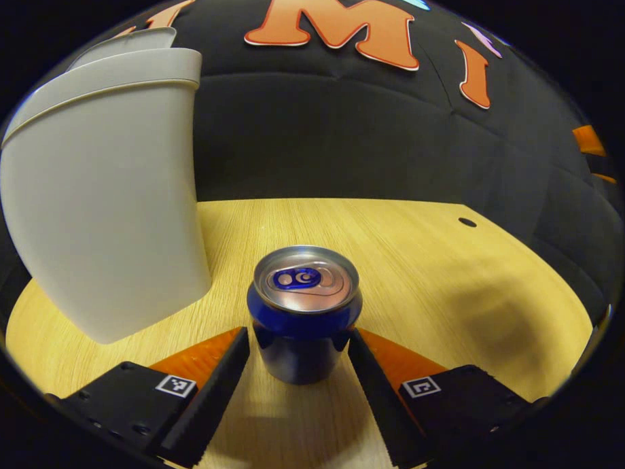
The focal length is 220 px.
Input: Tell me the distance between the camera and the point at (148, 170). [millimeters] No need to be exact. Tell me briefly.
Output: 126 mm from the camera.
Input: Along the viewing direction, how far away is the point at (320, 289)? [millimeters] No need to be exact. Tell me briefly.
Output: Approximately 106 mm.
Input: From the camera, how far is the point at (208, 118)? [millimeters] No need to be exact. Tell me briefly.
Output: About 321 mm.
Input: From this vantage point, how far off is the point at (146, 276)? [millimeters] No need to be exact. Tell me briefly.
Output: Estimated at 156 mm.
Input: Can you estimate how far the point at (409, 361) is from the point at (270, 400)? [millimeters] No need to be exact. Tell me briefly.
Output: roughly 120 mm
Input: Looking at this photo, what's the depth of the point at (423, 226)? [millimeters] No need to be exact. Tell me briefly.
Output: The point at (423, 226) sits about 413 mm away.
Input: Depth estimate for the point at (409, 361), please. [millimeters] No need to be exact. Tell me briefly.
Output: 91 mm.
